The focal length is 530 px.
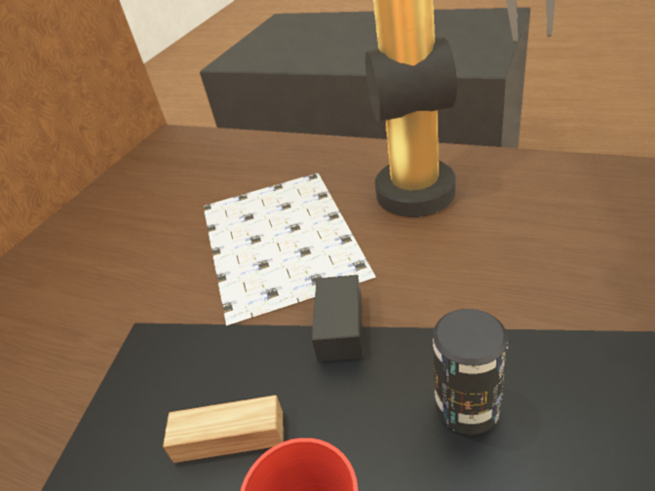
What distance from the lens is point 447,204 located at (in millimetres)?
815

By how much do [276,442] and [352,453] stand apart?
0.080 meters

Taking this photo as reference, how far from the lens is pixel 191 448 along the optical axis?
0.543m

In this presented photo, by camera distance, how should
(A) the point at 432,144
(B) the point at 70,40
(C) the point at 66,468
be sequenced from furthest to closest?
(B) the point at 70,40 > (A) the point at 432,144 > (C) the point at 66,468

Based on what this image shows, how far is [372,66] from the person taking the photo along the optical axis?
693 mm

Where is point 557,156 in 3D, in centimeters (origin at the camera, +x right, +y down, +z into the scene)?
(38.6, -15.0, 88.1)

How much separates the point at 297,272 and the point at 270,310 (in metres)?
0.077

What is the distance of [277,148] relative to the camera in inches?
41.21

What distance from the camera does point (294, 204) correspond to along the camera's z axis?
0.887 m

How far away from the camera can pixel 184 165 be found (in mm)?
1052

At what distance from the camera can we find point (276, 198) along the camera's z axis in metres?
0.908

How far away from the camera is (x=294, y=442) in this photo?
1.410 feet

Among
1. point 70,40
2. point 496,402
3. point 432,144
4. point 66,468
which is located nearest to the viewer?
point 496,402

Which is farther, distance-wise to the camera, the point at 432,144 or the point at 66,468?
the point at 432,144

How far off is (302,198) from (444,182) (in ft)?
0.786

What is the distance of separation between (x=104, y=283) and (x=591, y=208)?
734 mm

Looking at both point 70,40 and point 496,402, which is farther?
point 70,40

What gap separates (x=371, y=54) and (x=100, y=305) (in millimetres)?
521

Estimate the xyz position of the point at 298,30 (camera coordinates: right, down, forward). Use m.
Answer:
(-0.094, -0.710, 1.745)

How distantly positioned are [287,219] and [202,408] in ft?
1.215

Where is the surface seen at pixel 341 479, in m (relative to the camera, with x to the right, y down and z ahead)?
(0.012, 0.193, 0.434)

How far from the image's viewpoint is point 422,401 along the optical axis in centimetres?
56.7
